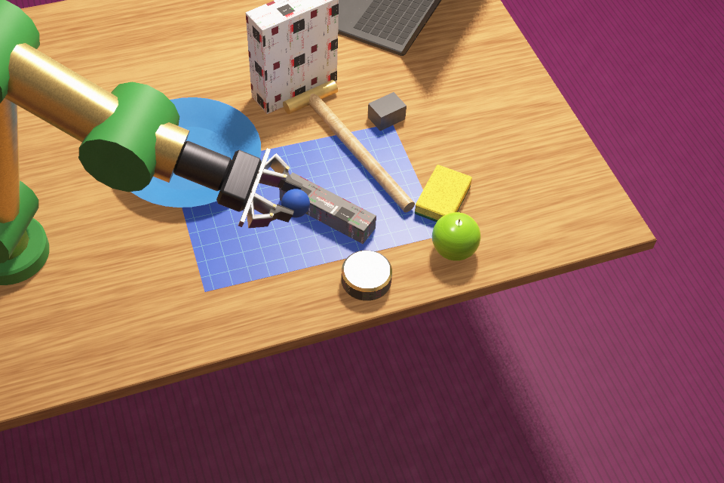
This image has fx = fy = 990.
- Judge whether the sponge at 443,193 lies more than 0.8 metres away from the camera.
a) Yes
b) No
- a
- Judge whether the surface at 403,322 lies more than 5.1 metres away from the camera.
a) Yes
b) No
- b
- the depth at the box at 291,49?
a) 2.6 metres
b) 3.7 metres
c) 5.3 metres
d) 1.8 metres
- d
- Between the surface at 297,99 and the surface at 425,398, which is at greater depth?
a) the surface at 425,398
b) the surface at 297,99
- a
- Depth reading at the surface at 283,61?
a) 1.8 metres
b) 1.2 metres
- a
- Distance of the surface at 334,53 from the lens?
a) 2.9 metres
b) 4.4 metres
c) 1.9 metres
d) 6.8 metres
- c
